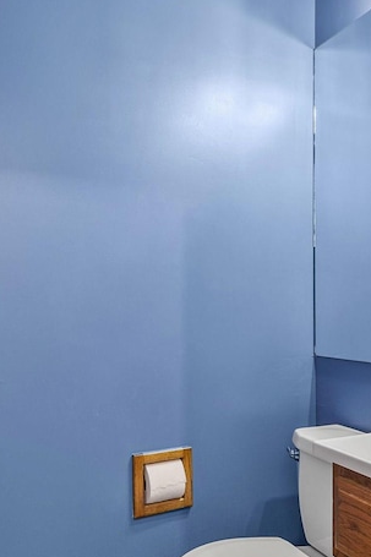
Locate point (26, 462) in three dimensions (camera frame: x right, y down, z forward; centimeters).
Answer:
(-45, 53, 157)

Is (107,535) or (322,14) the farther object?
(322,14)

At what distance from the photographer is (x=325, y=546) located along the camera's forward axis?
5.15 feet

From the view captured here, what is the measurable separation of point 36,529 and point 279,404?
34.9 inches

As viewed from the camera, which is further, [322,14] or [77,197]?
[322,14]

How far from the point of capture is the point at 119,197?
1715 mm

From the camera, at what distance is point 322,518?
62.2 inches

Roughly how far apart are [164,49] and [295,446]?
138cm

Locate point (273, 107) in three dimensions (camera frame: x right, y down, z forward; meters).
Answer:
(0.32, -0.62, 1.97)

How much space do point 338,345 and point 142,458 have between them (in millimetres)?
776

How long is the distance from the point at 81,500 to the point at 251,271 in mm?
918

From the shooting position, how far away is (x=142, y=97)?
1759mm

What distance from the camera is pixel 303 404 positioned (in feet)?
6.43

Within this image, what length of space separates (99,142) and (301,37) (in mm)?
922

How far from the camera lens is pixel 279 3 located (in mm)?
1998

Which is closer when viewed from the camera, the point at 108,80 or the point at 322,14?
the point at 108,80

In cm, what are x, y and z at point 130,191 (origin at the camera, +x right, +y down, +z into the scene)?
(-17, -27, 173)

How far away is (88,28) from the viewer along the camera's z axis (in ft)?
5.58

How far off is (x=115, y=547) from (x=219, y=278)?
911 mm

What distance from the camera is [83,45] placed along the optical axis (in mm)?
1693

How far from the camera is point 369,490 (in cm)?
100
